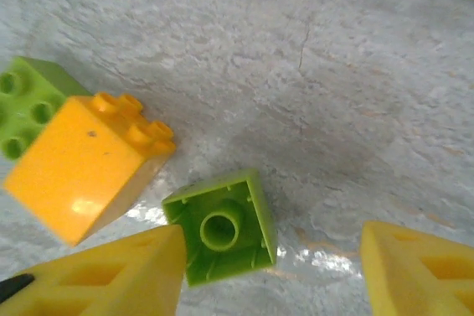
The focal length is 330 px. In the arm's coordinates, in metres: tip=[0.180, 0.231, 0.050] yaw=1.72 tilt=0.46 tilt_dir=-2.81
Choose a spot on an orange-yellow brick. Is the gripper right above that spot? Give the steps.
Orange-yellow brick: pixel (83, 165)
Where the gripper would land: (280, 204)
Offset right in the picture ≈ -0.061 m
Offset up in the picture ≈ 0.021 m
Picture right, in the arm's axes = (cos(yaw), sin(yaw)) = (cos(1.72), sin(1.72)) = (-0.149, 0.989)
Picture up, in the arm's axes = (-sin(yaw), cos(yaw)) = (-0.989, -0.149)
Move = offset right × picture right + offset up × picture up = -0.061 × (-0.149, 0.989) + 0.021 × (-0.989, -0.149) = (-0.012, -0.063) m
Goal = tip + move = (0.180, 0.231) + (-0.012, -0.063) = (0.168, 0.168) m
Distance to move = √((-0.012)² + (-0.063)²) = 0.064 m
Lined up (within 0.02 m)? 0.064 ≥ 0.02, so no
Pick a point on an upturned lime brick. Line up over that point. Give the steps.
Upturned lime brick: pixel (222, 225)
Where the gripper would land: (280, 204)
Offset right in the picture ≈ -0.021 m
Offset up in the picture ≈ -0.005 m
Picture right, in the arm's axes = (cos(yaw), sin(yaw)) = (cos(1.72), sin(1.72)) = (-0.149, 0.989)
Picture up, in the arm's axes = (-sin(yaw), cos(yaw)) = (-0.989, -0.149)
Move = offset right × picture right + offset up × picture up = -0.021 × (-0.149, 0.989) + (-0.005) × (-0.989, -0.149) = (0.008, -0.020) m
Goal = tip + move = (0.180, 0.231) + (0.008, -0.020) = (0.188, 0.211) m
Distance to move = √(0.008² + (-0.020)²) = 0.022 m
Lined up before the move (within 0.02 m)? 0.022 ≥ 0.02, so no
